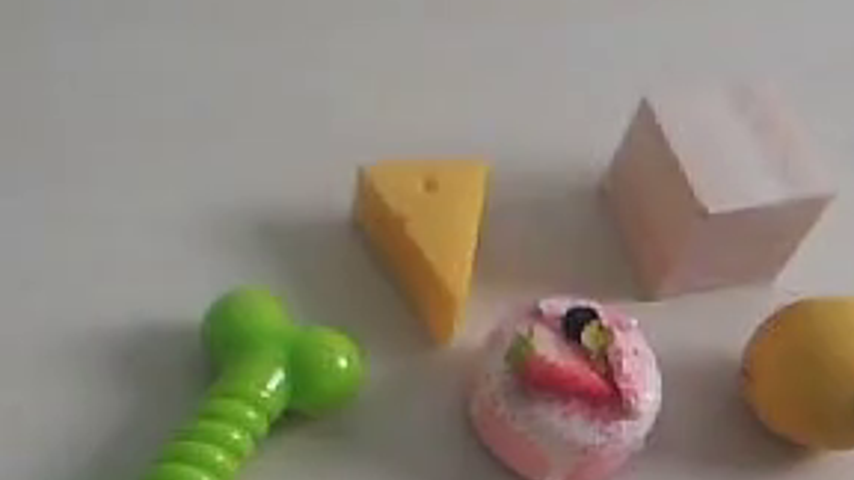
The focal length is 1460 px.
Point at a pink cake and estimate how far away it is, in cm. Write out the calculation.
Pixel: (567, 389)
Endpoints: (524, 475), (607, 308)
Apparent span = sqrt((607 - 524)^2 + (475 - 308)^2) = 186 px
Actual span: about 6.6 cm
Depth = focal length * actual span / apparent span = 1460 * 6.6 / 186 = 51.8 cm
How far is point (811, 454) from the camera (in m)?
0.572
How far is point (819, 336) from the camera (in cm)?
54.0
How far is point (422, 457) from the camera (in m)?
0.530
